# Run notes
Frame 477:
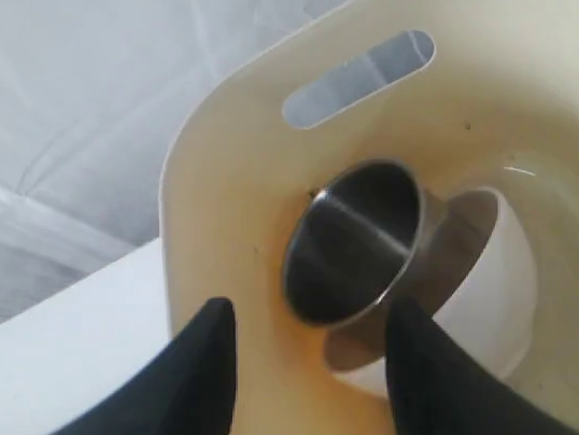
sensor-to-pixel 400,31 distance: 22 centimeters
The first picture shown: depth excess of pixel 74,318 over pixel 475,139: 14 centimeters
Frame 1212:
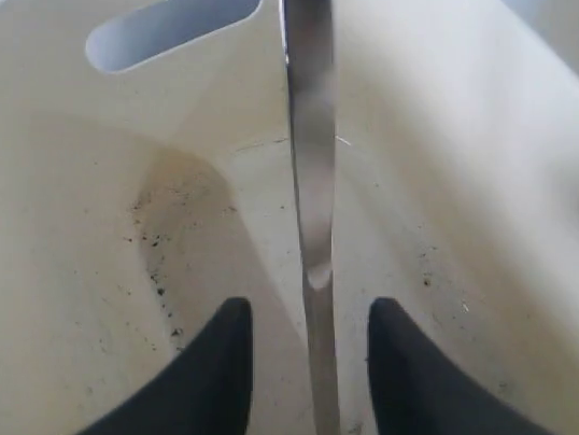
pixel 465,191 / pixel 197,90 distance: 14 centimeters
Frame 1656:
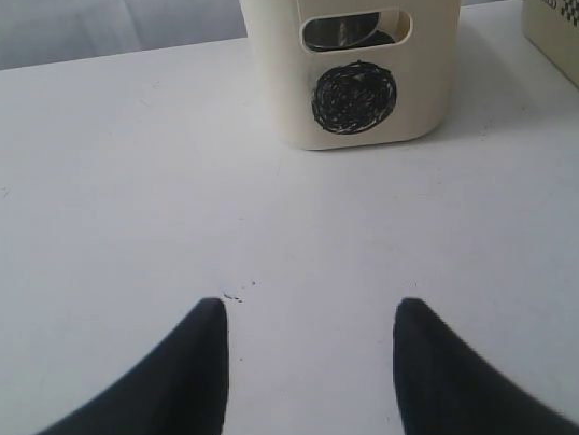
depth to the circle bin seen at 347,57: 38 centimeters
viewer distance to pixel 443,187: 39 centimeters
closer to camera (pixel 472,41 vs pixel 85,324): Pixel 85,324
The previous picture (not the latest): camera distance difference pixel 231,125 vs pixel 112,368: 9 centimeters
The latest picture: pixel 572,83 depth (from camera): 48 centimeters
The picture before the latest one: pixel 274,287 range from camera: 28 centimeters
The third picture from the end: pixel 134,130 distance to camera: 40 centimeters
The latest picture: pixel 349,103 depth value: 41 centimeters
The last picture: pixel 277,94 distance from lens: 42 centimeters
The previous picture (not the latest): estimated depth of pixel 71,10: 20 centimeters
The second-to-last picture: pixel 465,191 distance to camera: 25 centimeters
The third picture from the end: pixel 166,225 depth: 21 centimeters
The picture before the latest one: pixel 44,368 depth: 16 centimeters
